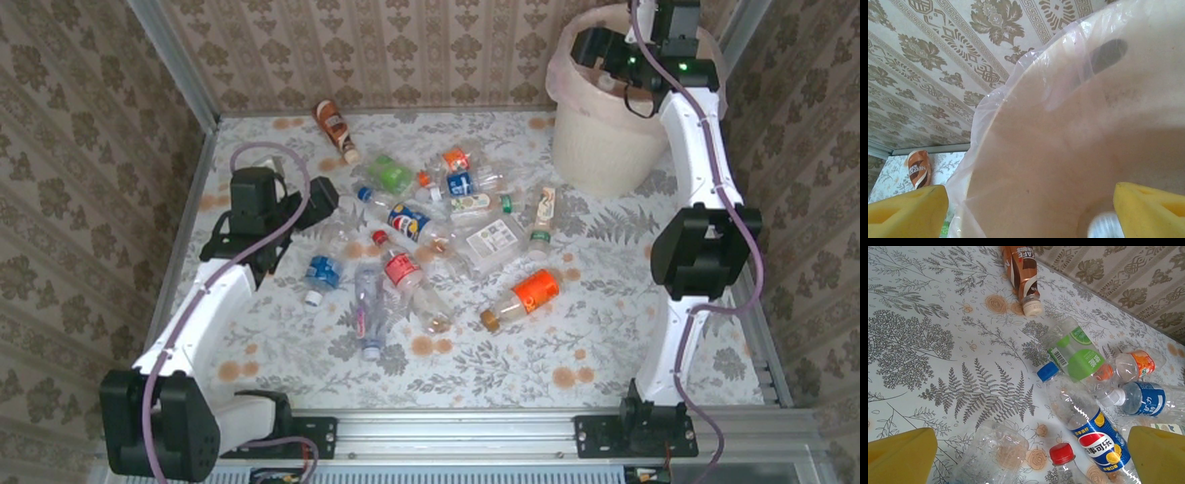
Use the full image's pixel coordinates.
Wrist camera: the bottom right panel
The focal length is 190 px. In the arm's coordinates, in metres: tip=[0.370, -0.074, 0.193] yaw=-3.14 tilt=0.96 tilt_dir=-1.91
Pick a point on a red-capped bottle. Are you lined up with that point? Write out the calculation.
Red-capped bottle: pixel (1062, 454)
Spot straight below the gripper: (969, 446)
Offset right in the picture ≈ 0.109 m
Offset up in the picture ≈ -0.010 m
Picture right, in the arm's axes = (cos(yaw), sin(yaw)) = (cos(-3.14), sin(-3.14)) = (-1.000, -0.002)
Picture up, in the arm's axes = (-sin(yaw), cos(yaw)) = (0.002, -1.000)
Move = offset right · picture right + offset up · picture up = 0.109 · (-1.000, -0.002) + (-0.010) · (0.002, -1.000) = (-0.109, 0.010) m
New position = tip + move = (0.370, -0.074) + (-0.109, 0.010) = (0.261, -0.064) m
Distance to move = √((-0.109)² + 0.010²) = 0.109 m
Lined up (within 0.02 m)? 0.109 ≥ 0.02, so no
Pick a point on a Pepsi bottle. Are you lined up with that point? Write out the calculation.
Pepsi bottle: pixel (1094, 432)
Spot straight below the gripper: (969, 446)
Offset right in the picture ≈ 0.153 m
Offset up in the picture ≈ 0.017 m
Picture right, in the arm's axes = (cos(yaw), sin(yaw)) = (cos(-3.14), sin(-3.14)) = (-1.000, -0.002)
Picture up, in the arm's axes = (-sin(yaw), cos(yaw)) = (0.002, -1.000)
Move = offset right · picture right + offset up · picture up = 0.153 · (-1.000, -0.002) + 0.017 · (0.002, -1.000) = (-0.153, -0.017) m
New position = tip + move = (0.370, -0.074) + (-0.153, -0.017) = (0.217, -0.091) m
Distance to move = √((-0.153)² + (-0.017)²) = 0.154 m
Lined up (within 0.02 m)? 0.154 ≥ 0.02, so no
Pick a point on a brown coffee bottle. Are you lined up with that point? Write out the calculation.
Brown coffee bottle: pixel (1021, 270)
Spot straight below the gripper: (969, 446)
Offset right in the picture ≈ 0.045 m
Offset up in the picture ≈ 0.273 m
Picture right, in the arm's axes = (cos(yaw), sin(yaw)) = (cos(-3.14), sin(-3.14)) = (-1.000, -0.002)
Picture up, in the arm's axes = (-sin(yaw), cos(yaw)) = (0.002, -1.000)
Move = offset right · picture right + offset up · picture up = 0.045 · (-1.000, -0.002) + 0.273 · (0.002, -1.000) = (-0.044, -0.273) m
New position = tip + move = (0.370, -0.074) + (-0.044, -0.273) = (0.326, -0.347) m
Distance to move = √((-0.044)² + (-0.273)²) = 0.277 m
Lined up (within 0.02 m)? 0.277 ≥ 0.02, so no
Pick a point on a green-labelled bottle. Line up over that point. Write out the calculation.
Green-labelled bottle: pixel (1078, 353)
Spot straight below the gripper: (969, 446)
Offset right in the picture ≈ 0.140 m
Offset up in the picture ≈ 0.133 m
Picture right, in the arm's axes = (cos(yaw), sin(yaw)) = (cos(-3.14), sin(-3.14)) = (-1.000, -0.002)
Picture up, in the arm's axes = (-sin(yaw), cos(yaw)) = (0.002, -1.000)
Move = offset right · picture right + offset up · picture up = 0.140 · (-1.000, -0.002) + 0.133 · (0.002, -1.000) = (-0.140, -0.133) m
New position = tip + move = (0.370, -0.074) + (-0.140, -0.133) = (0.230, -0.207) m
Distance to move = √((-0.140)² + (-0.133)²) = 0.193 m
Lined up already (within 0.02 m)? 0.193 ≥ 0.02, so no
